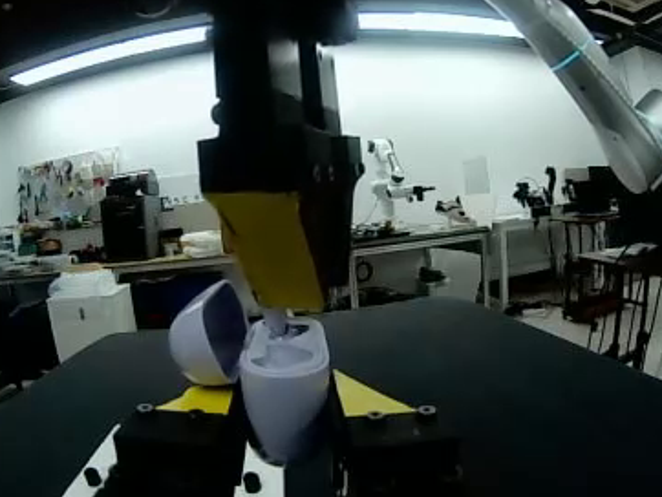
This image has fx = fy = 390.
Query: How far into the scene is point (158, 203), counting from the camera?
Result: 2.69 metres.
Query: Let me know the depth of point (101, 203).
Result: 2.39 metres.
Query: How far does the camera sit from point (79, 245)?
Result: 2.79 metres.
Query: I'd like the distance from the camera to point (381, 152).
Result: 2.76 metres.
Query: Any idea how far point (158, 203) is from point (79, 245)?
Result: 0.90 metres.
